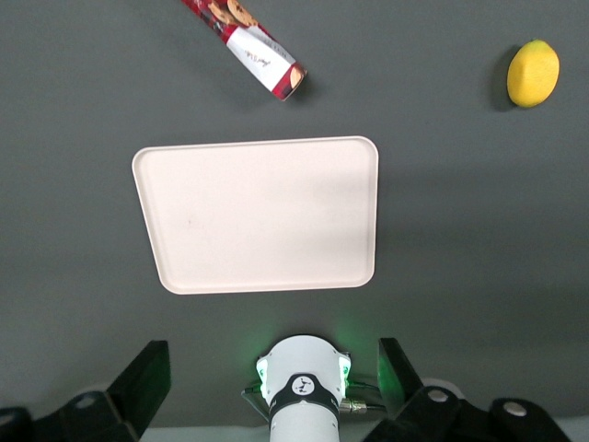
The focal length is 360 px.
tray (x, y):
column 259, row 215
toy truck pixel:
not found
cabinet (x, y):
no cabinet visible
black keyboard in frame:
no
